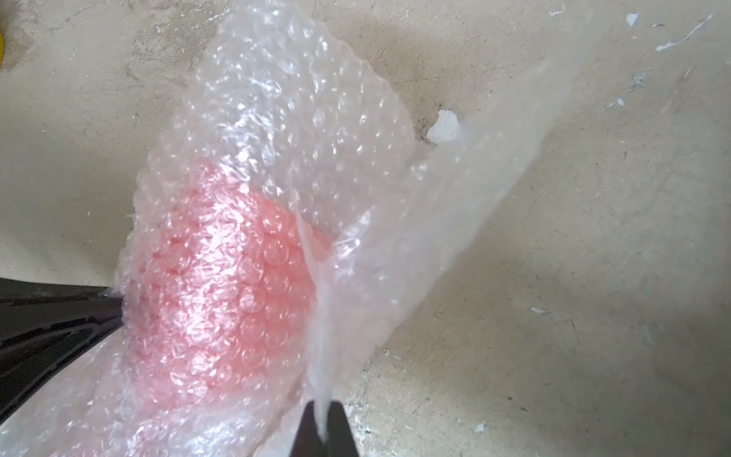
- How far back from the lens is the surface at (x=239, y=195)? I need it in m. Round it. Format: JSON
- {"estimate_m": 0.14}
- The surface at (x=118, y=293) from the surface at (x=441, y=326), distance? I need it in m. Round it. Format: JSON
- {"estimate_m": 0.16}
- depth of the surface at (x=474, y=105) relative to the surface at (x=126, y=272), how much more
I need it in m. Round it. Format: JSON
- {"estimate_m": 0.07}
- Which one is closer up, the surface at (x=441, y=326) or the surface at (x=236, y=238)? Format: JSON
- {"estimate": "surface at (x=236, y=238)"}
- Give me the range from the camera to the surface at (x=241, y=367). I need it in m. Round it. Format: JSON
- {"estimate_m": 0.13}
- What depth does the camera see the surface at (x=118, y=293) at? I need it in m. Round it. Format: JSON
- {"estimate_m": 0.14}
